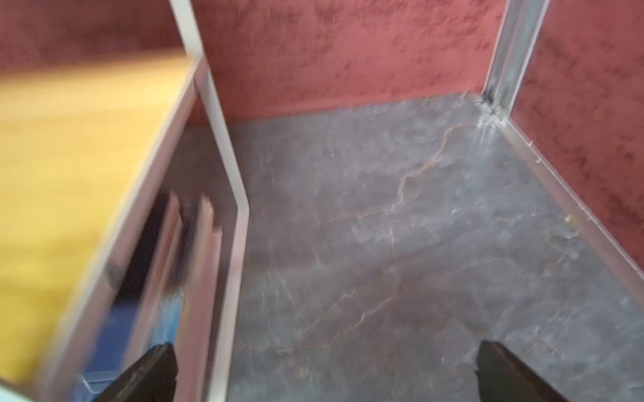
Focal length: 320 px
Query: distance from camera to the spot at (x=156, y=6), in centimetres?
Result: roughly 37.2 cm
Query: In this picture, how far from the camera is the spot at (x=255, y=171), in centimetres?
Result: roughly 38.4 cm
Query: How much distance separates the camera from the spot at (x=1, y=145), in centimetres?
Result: roughly 16.6 cm
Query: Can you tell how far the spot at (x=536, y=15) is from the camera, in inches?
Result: roughly 15.5 in
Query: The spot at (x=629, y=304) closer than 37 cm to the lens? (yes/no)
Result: yes
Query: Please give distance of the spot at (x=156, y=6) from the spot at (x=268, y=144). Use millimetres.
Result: roughly 202 mm
